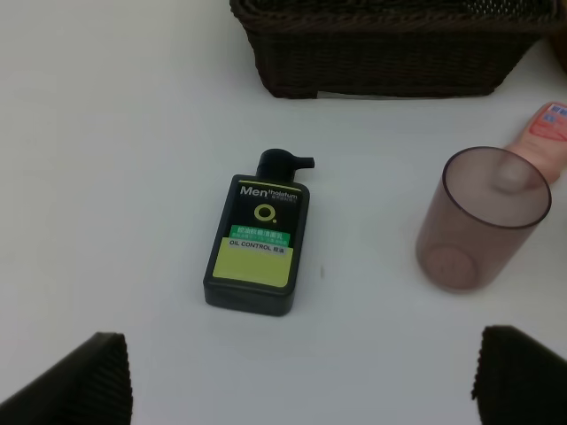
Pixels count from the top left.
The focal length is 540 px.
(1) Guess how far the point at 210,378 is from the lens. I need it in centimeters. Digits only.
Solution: 36
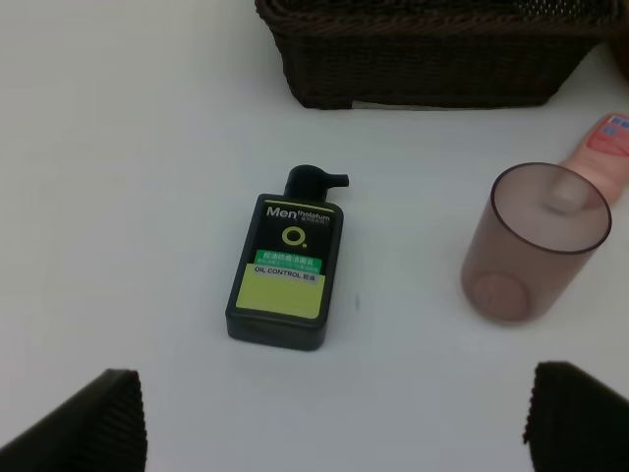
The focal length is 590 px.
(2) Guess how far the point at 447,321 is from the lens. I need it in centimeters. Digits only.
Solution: 41
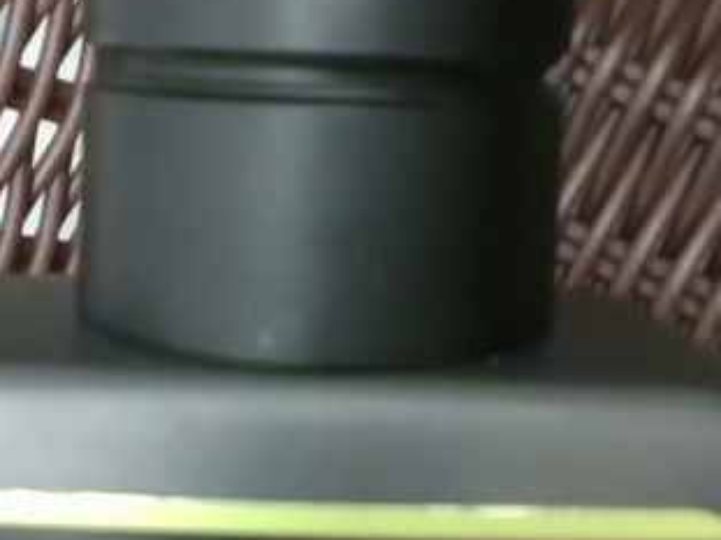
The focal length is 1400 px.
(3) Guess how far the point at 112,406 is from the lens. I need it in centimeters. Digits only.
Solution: 8
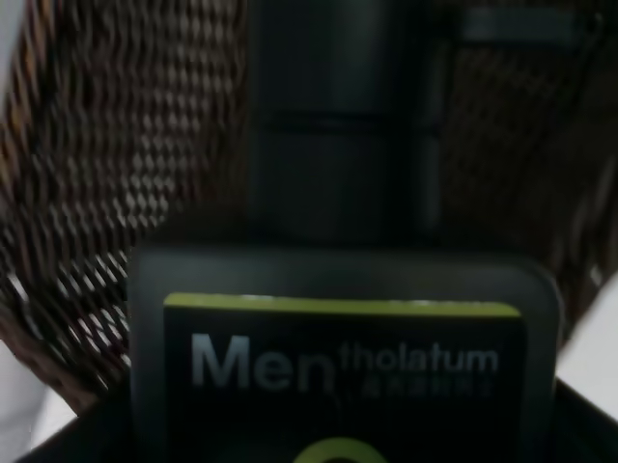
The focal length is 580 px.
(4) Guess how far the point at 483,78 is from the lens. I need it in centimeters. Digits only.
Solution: 23
